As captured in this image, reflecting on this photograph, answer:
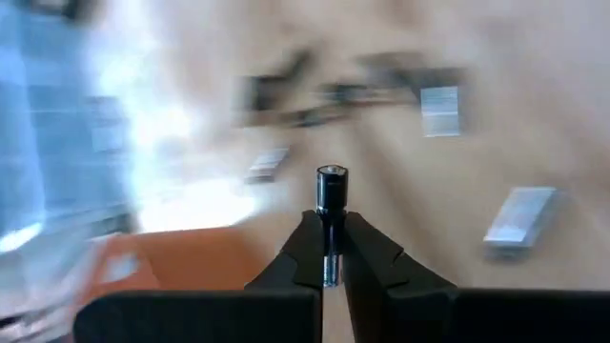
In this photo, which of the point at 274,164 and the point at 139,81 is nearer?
the point at 274,164

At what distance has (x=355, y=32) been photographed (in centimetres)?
23.7

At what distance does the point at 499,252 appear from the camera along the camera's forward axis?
0.194 metres

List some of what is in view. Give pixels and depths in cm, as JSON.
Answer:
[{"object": "battery", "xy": [332, 191], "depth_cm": 9.5}]

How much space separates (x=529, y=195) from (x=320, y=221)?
0.507 feet

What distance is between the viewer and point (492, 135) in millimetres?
191

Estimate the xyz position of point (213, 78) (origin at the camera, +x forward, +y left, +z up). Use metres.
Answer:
(0.338, 0.103, 0.105)

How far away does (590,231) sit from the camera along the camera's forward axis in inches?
6.60

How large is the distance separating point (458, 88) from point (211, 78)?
255 millimetres

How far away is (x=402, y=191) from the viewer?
0.227 m

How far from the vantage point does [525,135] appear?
0.181 meters

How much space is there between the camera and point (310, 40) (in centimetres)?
26.1

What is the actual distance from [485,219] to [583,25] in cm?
11.8

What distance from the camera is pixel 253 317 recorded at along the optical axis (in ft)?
0.116

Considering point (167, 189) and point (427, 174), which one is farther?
point (167, 189)

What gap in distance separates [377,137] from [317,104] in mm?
61

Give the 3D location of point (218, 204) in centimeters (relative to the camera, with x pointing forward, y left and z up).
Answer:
(35.2, 10.1, -3.4)
